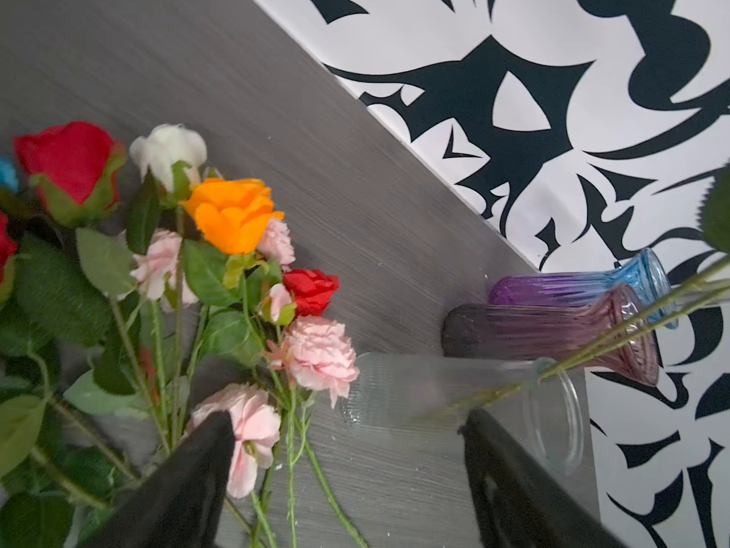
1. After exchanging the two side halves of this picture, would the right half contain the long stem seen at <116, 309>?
Yes.
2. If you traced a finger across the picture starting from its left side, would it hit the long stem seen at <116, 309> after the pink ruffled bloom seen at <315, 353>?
No.
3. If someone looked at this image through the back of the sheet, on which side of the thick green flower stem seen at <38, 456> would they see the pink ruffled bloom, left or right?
Left.
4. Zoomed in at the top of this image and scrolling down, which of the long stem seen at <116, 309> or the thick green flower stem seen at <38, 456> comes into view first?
The long stem.
